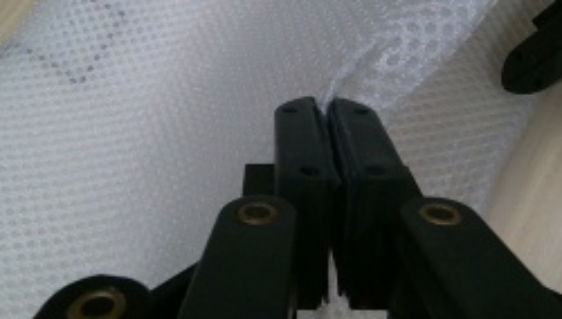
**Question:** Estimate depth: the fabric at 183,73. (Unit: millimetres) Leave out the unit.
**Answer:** 188

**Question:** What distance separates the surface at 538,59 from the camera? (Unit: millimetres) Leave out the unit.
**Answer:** 154

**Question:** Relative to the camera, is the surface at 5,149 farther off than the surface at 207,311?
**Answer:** yes

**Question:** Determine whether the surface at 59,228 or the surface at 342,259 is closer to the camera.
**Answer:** surface at 342,259

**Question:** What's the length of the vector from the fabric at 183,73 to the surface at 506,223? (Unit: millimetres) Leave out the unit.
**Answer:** 129

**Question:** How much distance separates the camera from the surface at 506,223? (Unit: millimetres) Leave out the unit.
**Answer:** 164

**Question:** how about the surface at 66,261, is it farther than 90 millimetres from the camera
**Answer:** yes

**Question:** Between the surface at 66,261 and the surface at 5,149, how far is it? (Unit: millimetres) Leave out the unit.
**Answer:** 48

